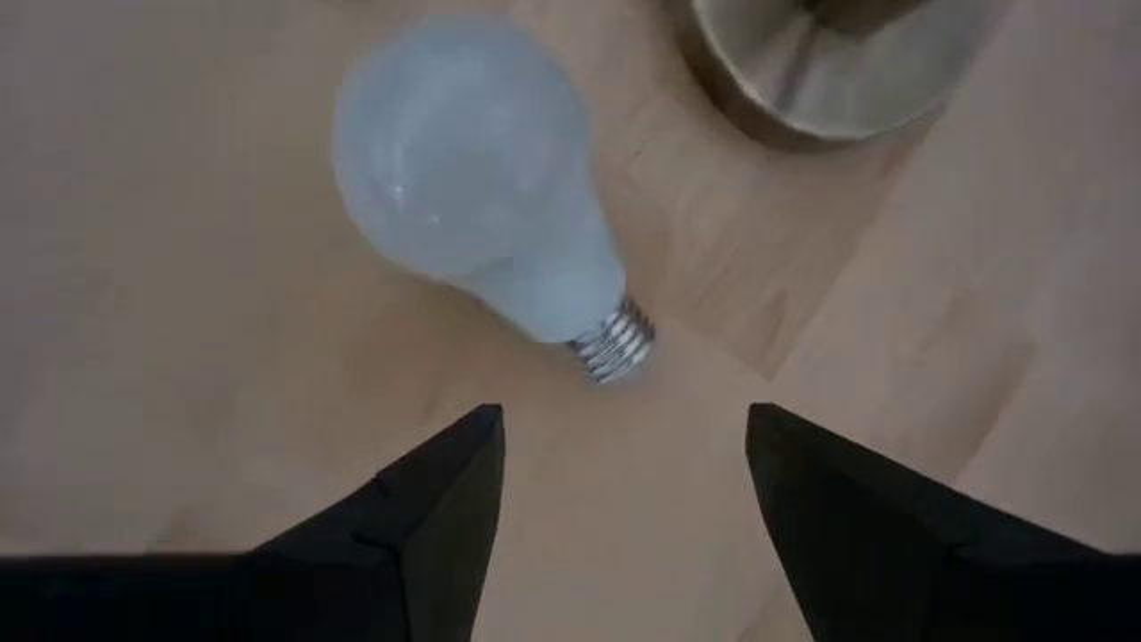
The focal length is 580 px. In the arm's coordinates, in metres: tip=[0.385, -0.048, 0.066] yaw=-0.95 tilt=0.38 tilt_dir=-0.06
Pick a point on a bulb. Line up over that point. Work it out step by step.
Bulb: at (476, 179)
Going straight down, the gripper lands at: (553, 377)
Gap right in the image ≈ -0.027 m
Gap up in the image ≈ 0.049 m
Image right, in the arm's axes = (cos(yaw), sin(yaw)) = (cos(-0.95), sin(-0.95)) = (0.582, -0.813)
Image up, in the arm's axes = (-sin(yaw), cos(yaw)) = (0.813, 0.582)
Move = gap right × image right + gap up × image up = -0.027 × (0.582, -0.813) + 0.049 × (0.813, 0.582) = (0.024, 0.050) m
Target = tip + move = (0.385, -0.048) + (0.024, 0.050) = (0.409, 0.002) m
Length of the move = √(0.024² + 0.050²) = 0.055 m
Lined up before the move (within 0.02 m)? 0.055 ≥ 0.02, so no
